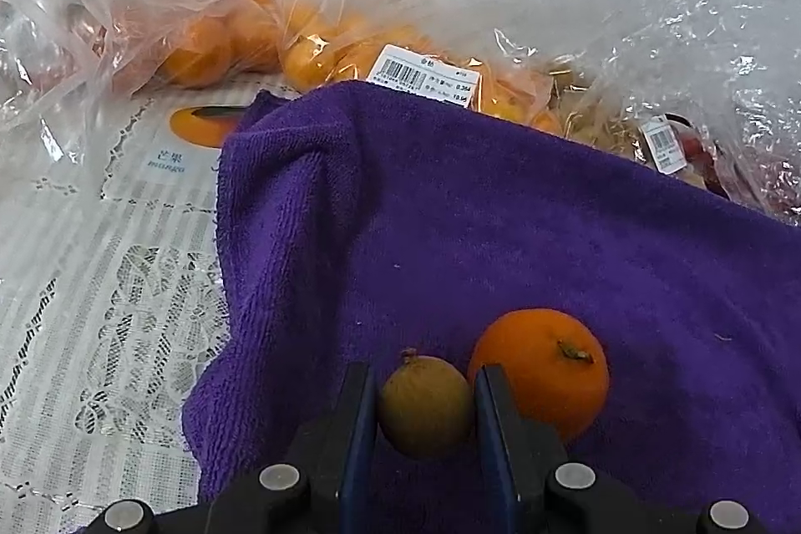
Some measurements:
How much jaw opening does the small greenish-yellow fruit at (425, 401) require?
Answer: 2.2 cm
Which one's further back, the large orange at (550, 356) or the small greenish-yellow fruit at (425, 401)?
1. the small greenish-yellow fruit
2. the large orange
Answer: 2. the large orange
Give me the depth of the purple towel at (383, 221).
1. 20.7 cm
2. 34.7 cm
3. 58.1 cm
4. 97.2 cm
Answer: 1. 20.7 cm
